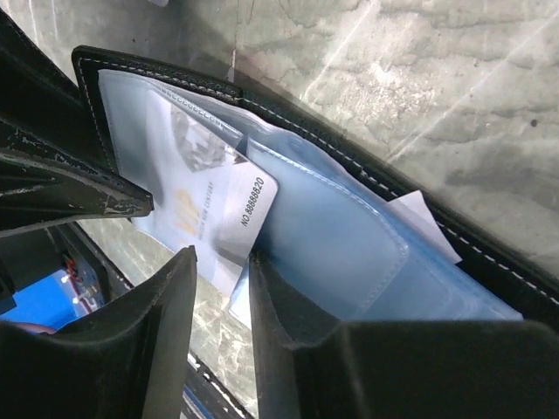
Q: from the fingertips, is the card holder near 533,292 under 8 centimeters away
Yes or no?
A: no
